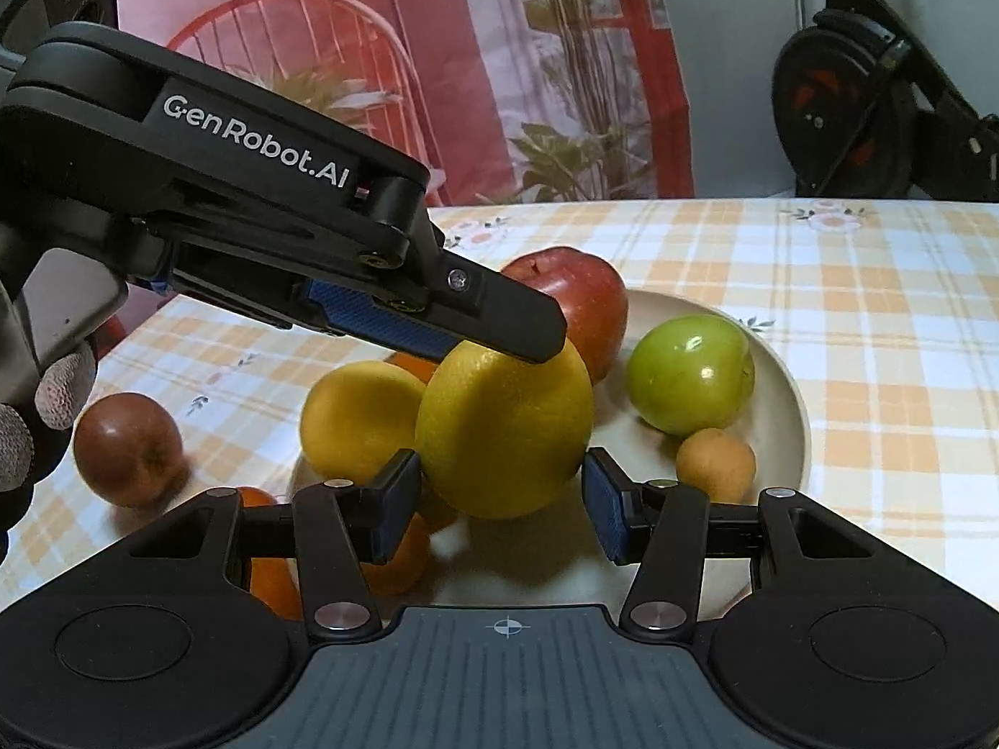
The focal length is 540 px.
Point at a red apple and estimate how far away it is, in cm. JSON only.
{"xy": [588, 288], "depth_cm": 20.1}
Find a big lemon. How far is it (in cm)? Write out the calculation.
Location: (504, 428)
Edge pixels: (415, 431), (593, 428)
Apparent size = √((593 − 415)² + (431 − 428)²) = 178 px
Physical size ≈ 4.7 cm
Depth = focal length × physical size ÷ apparent size = 540 × 4.7 ÷ 178 = 14.3 cm
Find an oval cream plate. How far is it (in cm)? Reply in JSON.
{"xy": [544, 558], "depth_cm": 17.0}
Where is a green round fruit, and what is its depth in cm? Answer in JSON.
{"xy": [692, 370], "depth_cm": 17.4}
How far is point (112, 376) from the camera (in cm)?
40.1
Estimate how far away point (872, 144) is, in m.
0.927
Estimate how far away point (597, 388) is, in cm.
23.1
